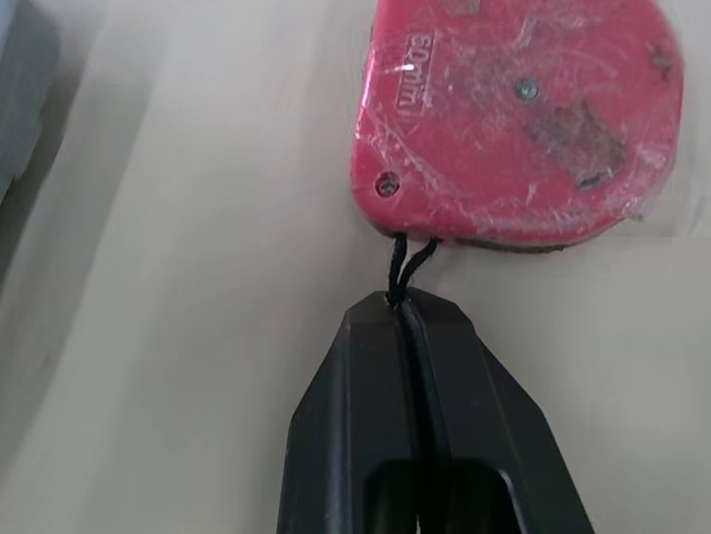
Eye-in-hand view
1. Determine whether the surface at (34, 251) is positioned at a distance of less than 5 centimeters from the camera. Return a boolean.
false
2. Distance of the surface at (372, 89) from the lens? Roughly is fine.
9 centimeters
3. The surface at (401, 173) and the surface at (149, 148): which one is nearer to the camera?
the surface at (401, 173)
4. I'd like the distance from the camera to the surface at (557, 310). Roughly is fine.
10 centimeters
5. Tell me how far into the scene the surface at (5, 93) sits, measured from the camera. Roughly is fine.
10 centimeters
6. how far is the surface at (549, 330) from the surface at (149, 148) in real life
Roughly is fine.
10 centimeters
